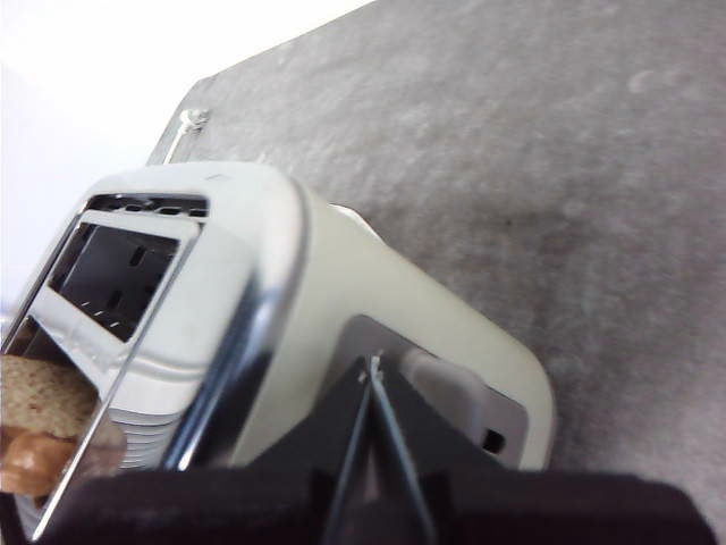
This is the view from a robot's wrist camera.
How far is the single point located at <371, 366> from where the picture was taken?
approximately 12 centimeters
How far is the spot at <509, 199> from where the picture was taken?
approximately 32 centimeters
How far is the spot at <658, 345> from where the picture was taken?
approximately 23 centimeters
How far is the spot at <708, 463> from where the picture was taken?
approximately 20 centimeters
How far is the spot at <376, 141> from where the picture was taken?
approximately 45 centimeters
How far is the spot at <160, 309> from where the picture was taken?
approximately 14 centimeters
